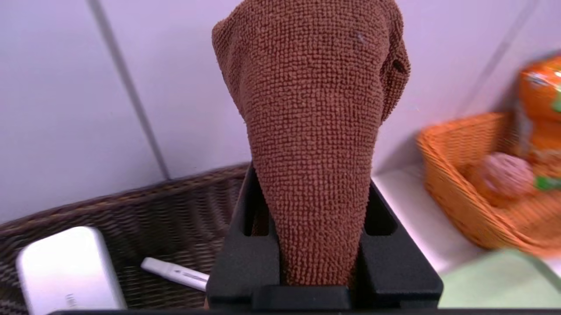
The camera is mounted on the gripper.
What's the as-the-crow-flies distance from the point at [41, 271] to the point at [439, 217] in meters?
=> 0.458
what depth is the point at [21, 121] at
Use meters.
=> 0.199
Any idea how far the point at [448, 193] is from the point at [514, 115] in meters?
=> 0.189
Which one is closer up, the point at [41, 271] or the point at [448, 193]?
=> point at [41, 271]
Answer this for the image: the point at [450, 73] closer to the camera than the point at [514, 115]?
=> Yep
